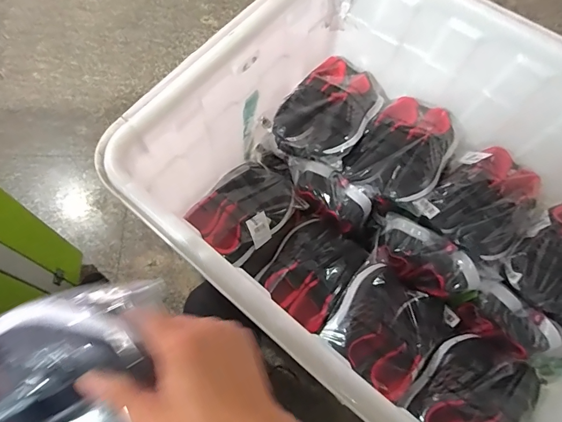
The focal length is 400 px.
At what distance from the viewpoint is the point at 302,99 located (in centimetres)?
98.0

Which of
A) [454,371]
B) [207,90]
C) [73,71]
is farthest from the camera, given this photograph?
[73,71]

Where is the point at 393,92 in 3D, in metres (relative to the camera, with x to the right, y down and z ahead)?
(0.283, -0.302, 1.040)

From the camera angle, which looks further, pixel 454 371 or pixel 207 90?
pixel 454 371

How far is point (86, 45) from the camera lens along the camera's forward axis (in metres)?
1.524

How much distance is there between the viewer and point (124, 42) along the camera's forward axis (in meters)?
1.531

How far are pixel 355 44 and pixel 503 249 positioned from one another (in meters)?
0.583

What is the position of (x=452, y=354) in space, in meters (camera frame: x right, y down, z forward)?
(0.348, 0.292, 0.845)

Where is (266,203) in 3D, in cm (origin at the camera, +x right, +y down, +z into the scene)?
(-3.6, -1.7, 90.3)

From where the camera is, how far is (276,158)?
1094mm

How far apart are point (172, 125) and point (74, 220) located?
76.8 centimetres

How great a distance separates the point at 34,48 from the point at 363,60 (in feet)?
4.338

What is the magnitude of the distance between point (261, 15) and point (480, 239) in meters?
0.631

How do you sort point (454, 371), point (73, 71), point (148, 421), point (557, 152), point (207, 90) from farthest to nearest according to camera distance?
point (73, 71) > point (557, 152) > point (454, 371) > point (207, 90) > point (148, 421)

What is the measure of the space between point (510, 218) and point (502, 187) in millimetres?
74

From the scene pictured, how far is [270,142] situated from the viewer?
104.9 centimetres

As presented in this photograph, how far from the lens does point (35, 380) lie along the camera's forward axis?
27.6 cm

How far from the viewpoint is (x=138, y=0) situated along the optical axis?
1.626 m

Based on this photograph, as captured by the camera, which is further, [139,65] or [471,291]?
[139,65]

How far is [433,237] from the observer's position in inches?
34.59

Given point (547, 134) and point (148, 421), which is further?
point (547, 134)

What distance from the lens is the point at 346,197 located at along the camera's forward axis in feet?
2.986

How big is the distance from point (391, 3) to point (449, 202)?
44.7 centimetres
